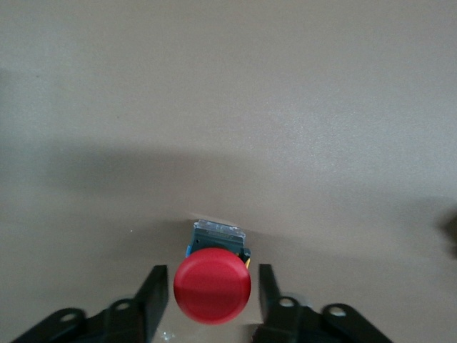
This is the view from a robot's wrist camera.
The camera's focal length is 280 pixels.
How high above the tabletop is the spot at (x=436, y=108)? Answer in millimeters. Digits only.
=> 0
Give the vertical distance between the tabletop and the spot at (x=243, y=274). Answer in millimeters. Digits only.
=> 74
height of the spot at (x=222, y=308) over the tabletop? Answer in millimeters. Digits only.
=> 76
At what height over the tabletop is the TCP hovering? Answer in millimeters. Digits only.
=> 47
